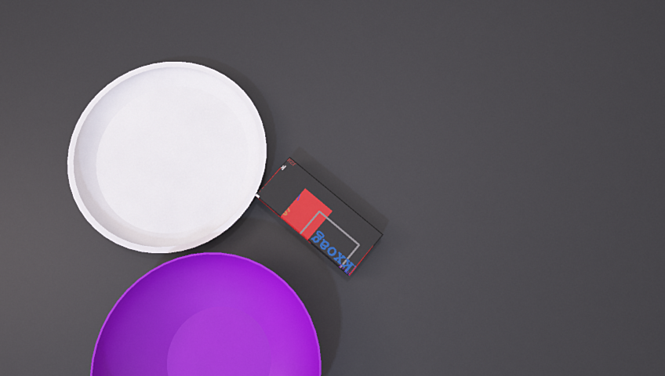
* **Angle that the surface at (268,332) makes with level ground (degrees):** 25
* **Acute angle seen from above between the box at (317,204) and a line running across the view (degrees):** 40
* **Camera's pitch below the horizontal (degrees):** 78
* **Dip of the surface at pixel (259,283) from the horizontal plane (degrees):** 40
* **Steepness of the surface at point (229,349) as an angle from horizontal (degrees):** 0
